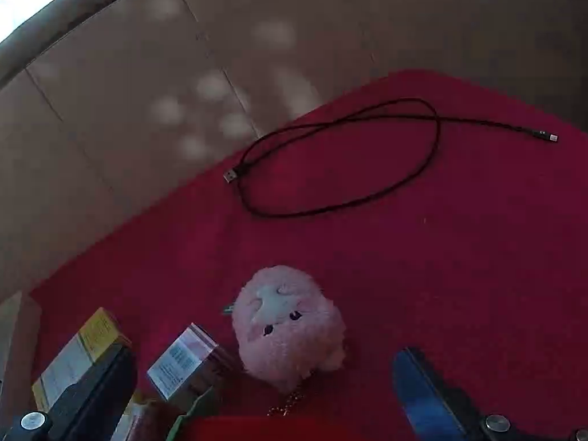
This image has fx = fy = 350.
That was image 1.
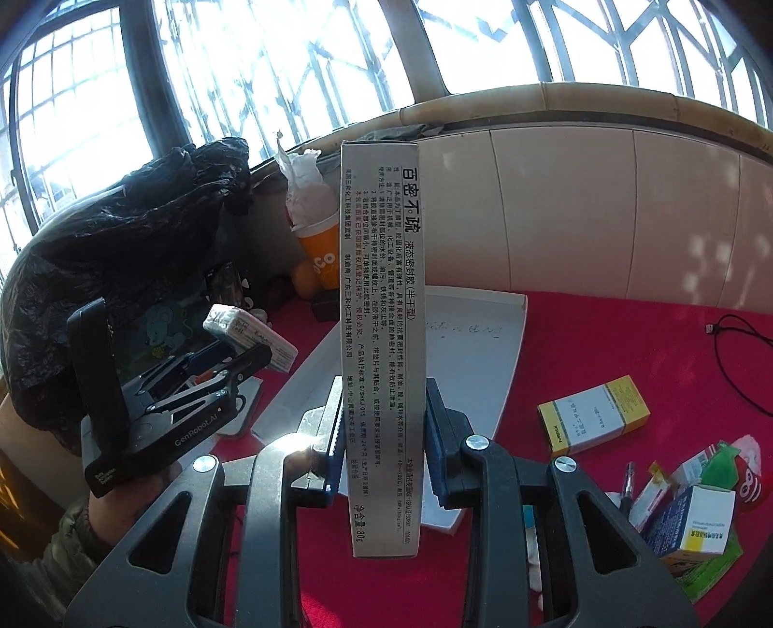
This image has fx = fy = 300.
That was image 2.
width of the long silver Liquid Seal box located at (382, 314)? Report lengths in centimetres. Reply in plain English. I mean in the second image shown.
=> roughly 2.6 centimeters
